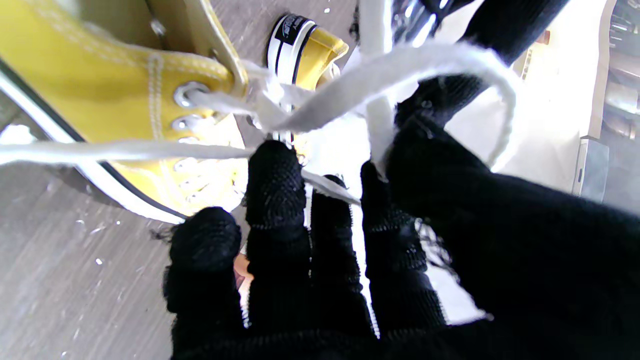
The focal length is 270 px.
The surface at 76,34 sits 6 centimetres from the camera.
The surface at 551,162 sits 56 centimetres from the camera.
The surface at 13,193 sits 12 centimetres from the camera.
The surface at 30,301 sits 15 centimetres from the camera.
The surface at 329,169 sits 54 centimetres from the camera.
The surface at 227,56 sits 9 centimetres from the camera.
